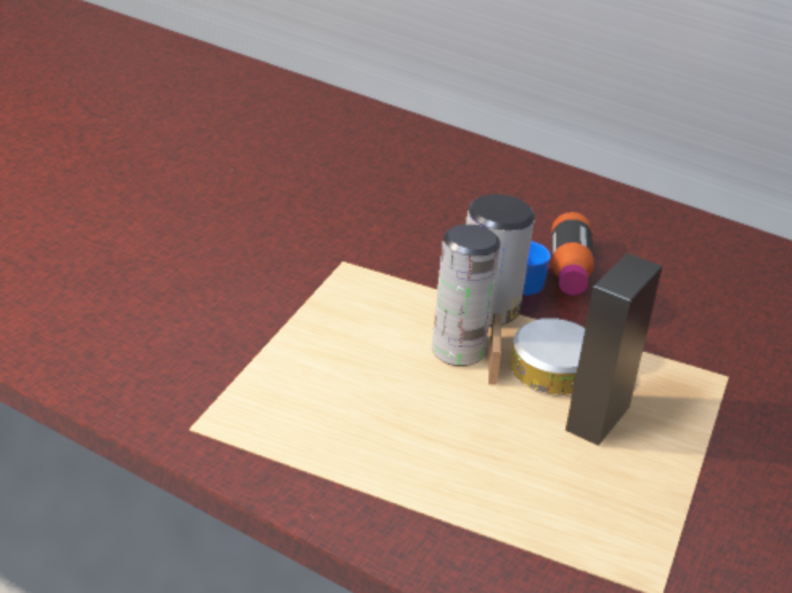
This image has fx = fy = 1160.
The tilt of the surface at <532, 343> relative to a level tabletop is 0°.
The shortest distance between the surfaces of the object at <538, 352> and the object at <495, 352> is 1.3 centimetres.
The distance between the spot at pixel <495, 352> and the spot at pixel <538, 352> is 4.3 centimetres.
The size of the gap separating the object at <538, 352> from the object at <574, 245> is 8.7 centimetres.
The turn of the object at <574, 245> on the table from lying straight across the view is 84°.
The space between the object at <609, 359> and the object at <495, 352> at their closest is 8.2 centimetres.
